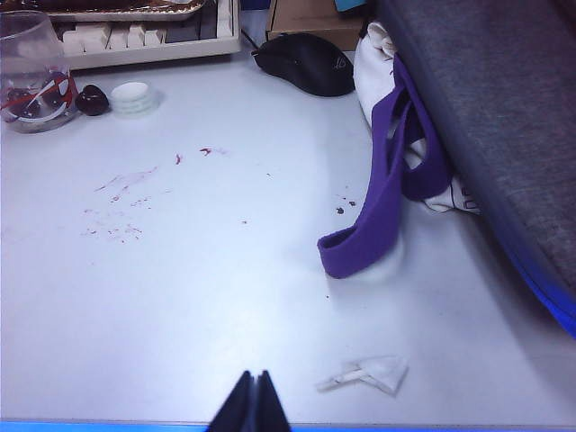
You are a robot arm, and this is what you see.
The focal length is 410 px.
Q1. Does the photo show a purple strap? Reply YES or NO.
A1. YES.

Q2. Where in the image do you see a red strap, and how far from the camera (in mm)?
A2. I can't answer that: there isn't a red strap in the photo.

